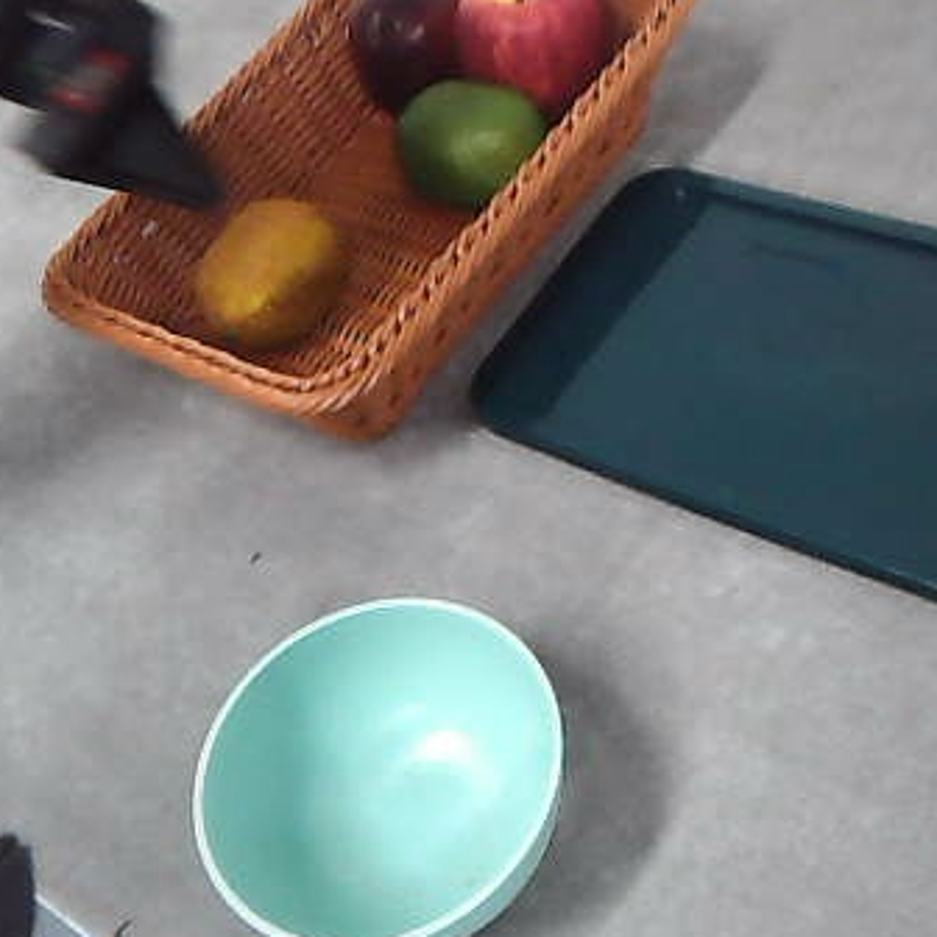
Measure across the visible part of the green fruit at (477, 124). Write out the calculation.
Real span ≈ 6.2 cm
Endpoints: (414, 188), (512, 89)
Span in pixels = sqrt((512 - 414)^2 + (188 - 89)^2) = 139 px
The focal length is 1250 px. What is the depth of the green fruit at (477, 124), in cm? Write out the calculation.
Depth = focal length * real span / span in pixels = 1250 * 6.2 / 139 = 55.8 cm
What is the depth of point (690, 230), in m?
0.560
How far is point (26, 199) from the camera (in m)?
0.704
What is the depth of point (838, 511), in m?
0.461
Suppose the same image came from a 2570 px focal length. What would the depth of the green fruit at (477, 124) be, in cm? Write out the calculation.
Depth = focal length * real span / span in pixels = 2570 * 6.2 / 139 = 114.6 cm
